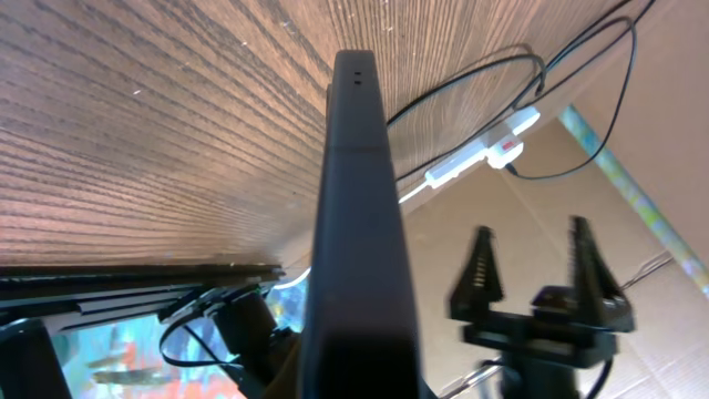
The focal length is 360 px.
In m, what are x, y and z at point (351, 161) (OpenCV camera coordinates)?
(-0.001, -0.008, 0.077)

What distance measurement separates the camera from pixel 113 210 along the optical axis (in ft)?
0.64

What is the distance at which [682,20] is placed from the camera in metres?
0.56

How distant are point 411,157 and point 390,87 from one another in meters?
0.21

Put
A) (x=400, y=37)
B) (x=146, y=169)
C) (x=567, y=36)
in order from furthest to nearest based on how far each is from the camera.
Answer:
(x=567, y=36), (x=400, y=37), (x=146, y=169)

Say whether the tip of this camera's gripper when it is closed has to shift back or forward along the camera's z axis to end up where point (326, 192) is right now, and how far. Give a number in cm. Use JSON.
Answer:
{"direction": "back", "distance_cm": 2.5}

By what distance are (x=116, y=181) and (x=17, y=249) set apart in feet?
0.20

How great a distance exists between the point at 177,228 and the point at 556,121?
3.338 ft

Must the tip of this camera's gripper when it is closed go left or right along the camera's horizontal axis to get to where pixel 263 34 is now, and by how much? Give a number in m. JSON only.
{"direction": "left", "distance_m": 0.037}

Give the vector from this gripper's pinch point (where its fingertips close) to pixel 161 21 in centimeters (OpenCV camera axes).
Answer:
(-6.3, -9.3, 2.3)

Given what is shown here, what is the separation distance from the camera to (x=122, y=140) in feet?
0.50

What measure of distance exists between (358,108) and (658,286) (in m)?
1.12

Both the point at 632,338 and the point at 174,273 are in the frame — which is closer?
the point at 174,273

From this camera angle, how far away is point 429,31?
216mm

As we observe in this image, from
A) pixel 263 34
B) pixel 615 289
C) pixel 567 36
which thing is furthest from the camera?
pixel 567 36

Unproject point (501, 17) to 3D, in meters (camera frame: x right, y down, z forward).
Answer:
(0.103, -0.129, 0.253)

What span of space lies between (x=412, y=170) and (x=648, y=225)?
772 millimetres

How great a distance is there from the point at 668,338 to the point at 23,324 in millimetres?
1188

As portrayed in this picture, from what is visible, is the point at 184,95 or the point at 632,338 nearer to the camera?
the point at 184,95

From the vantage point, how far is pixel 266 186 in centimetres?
28.2

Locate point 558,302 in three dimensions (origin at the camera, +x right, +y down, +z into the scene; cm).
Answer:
(19.5, 9.8, 34.3)

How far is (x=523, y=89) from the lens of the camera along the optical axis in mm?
474

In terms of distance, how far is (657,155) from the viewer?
765 mm

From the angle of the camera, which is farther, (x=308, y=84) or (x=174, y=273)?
(x=174, y=273)

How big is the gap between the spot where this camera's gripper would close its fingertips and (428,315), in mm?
913

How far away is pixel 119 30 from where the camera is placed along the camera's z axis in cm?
11.3

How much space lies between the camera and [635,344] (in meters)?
0.87
